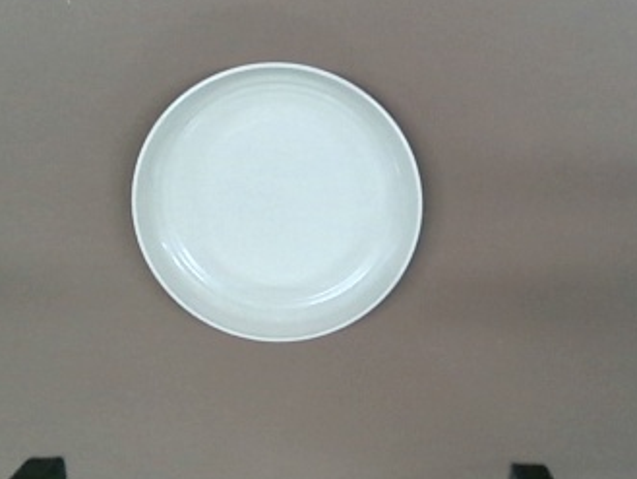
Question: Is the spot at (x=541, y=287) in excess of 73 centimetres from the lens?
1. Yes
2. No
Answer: 2

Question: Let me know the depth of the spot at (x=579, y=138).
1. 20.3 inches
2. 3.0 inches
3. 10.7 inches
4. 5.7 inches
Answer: 1

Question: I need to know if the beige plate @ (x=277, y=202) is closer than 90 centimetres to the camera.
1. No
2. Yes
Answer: 2

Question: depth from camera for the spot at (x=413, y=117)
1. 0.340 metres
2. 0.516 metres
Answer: 2

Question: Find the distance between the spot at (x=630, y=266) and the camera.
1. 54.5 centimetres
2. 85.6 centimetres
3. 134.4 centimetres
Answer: 1

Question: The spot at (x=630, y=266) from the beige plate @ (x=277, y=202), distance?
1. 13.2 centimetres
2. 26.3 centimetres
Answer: 2

